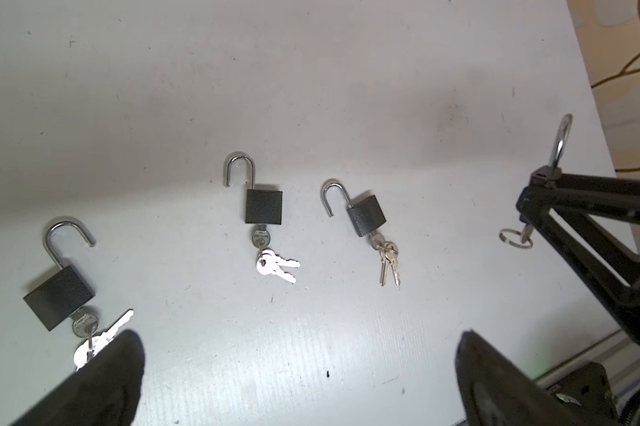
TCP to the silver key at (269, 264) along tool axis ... 151 millimeters
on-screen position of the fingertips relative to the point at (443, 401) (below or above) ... above
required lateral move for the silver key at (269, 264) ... left
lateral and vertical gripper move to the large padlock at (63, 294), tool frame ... left 164 millimeters, down 82 millimeters
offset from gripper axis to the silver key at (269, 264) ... left 25 millimeters, down 104 millimeters
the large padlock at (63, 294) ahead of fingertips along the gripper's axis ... 100 millimeters
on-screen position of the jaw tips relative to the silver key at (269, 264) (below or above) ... below
